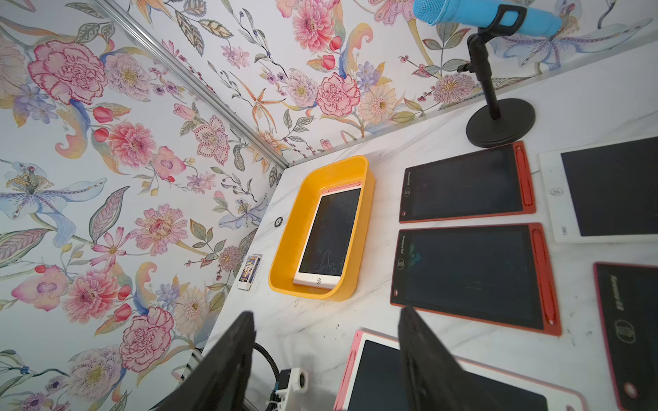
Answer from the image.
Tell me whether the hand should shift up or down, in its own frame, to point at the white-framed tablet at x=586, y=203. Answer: down
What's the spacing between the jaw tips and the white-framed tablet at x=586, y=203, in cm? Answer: 43.6
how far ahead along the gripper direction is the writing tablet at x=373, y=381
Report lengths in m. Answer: 0.148
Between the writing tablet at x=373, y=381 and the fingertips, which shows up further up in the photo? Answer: the fingertips
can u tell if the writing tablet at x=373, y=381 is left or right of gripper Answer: right
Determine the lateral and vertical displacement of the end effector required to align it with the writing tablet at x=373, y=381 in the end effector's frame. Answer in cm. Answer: right: 8.3, then down: 32.9
